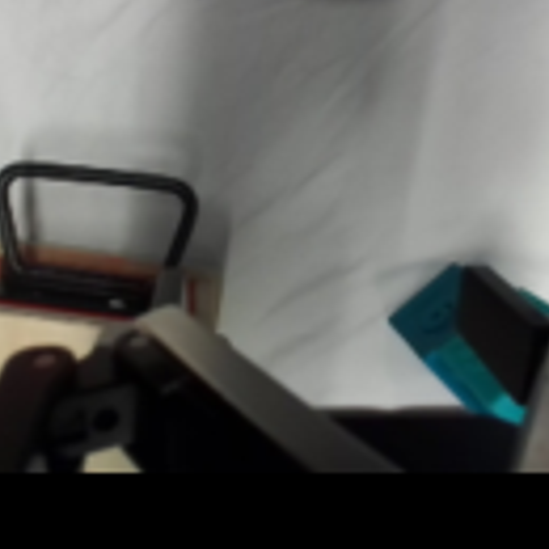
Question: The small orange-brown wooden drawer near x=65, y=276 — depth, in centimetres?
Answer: Roughly 28.8 centimetres

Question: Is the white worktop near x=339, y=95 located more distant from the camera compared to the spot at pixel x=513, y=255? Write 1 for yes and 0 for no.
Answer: 0

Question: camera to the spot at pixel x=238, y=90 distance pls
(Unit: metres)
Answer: Roughly 0.291 metres

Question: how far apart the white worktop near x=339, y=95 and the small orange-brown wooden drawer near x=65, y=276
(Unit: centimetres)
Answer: Roughly 19.4 centimetres

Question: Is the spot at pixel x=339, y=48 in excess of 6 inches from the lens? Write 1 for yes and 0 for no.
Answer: 1

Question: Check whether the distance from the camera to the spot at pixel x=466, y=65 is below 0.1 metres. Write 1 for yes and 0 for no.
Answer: 0

